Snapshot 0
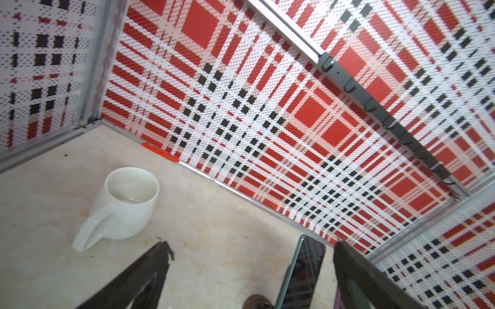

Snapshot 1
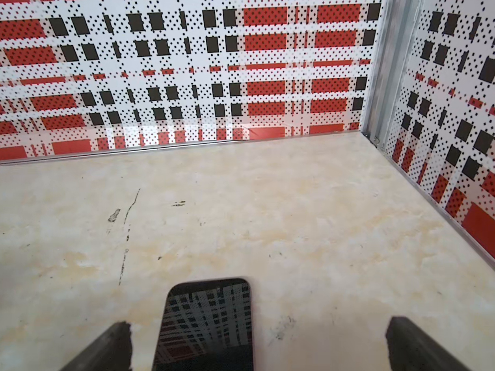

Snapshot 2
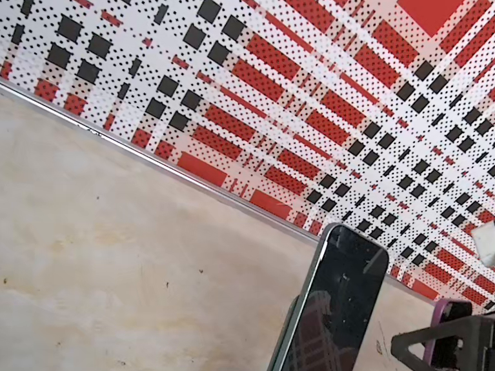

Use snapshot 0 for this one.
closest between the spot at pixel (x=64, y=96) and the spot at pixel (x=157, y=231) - The spot at pixel (x=157, y=231).
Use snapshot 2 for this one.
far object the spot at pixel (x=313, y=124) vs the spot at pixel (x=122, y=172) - The spot at pixel (x=313, y=124).
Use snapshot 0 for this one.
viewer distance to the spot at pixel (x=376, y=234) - 76.6cm.
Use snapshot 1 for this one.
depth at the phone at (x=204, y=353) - 19.4cm.
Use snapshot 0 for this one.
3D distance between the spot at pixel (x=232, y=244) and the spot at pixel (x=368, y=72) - 55.4cm.
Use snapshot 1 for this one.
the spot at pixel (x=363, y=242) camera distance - 27.3cm.
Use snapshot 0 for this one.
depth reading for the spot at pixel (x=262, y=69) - 46.4cm.
